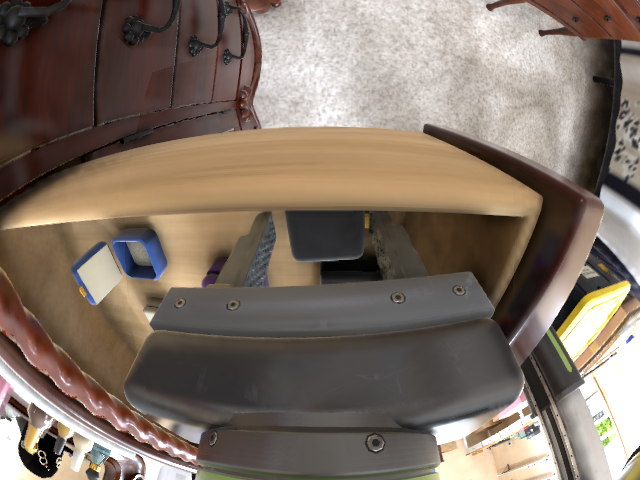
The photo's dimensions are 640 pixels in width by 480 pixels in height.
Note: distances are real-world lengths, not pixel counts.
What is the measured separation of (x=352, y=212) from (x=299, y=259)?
0.046 m

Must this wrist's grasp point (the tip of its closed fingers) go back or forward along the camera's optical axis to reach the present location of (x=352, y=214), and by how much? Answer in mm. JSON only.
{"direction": "back", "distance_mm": 23}

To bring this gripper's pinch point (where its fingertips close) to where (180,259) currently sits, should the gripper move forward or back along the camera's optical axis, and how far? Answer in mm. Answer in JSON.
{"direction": "forward", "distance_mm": 44}

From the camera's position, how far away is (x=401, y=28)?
64.7 centimetres

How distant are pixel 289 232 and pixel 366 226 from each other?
4.9cm

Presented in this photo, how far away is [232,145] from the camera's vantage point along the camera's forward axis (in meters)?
0.104

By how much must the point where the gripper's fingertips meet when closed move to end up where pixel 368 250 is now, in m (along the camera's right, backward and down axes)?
(0.039, -0.037, 0.021)

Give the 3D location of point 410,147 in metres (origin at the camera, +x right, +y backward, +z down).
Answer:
(0.039, -0.098, -0.040)

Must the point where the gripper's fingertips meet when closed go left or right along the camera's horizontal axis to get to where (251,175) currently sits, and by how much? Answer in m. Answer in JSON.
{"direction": "left", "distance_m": 0.019}

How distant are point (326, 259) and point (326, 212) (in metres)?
0.034

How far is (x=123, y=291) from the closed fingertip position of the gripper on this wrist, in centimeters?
26.8

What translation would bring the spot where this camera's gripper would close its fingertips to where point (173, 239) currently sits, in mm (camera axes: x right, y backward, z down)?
(-132, -32, 12)

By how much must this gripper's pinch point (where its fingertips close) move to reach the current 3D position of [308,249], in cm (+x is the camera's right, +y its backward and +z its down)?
(-0.8, 1.0, 1.8)

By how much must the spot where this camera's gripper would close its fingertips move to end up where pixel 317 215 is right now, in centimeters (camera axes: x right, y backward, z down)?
(-0.2, 2.2, -0.2)

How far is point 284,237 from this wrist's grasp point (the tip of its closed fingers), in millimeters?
43

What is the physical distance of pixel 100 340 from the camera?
0.805ft

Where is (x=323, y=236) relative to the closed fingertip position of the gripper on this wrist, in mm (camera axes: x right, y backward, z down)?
(1, 15, 10)

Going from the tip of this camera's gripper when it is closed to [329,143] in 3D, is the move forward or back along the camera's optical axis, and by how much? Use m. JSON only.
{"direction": "back", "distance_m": 0.065}

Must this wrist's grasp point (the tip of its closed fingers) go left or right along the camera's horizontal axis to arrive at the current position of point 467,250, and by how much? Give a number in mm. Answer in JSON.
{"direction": "right", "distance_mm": 65}

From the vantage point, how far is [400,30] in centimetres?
65.2
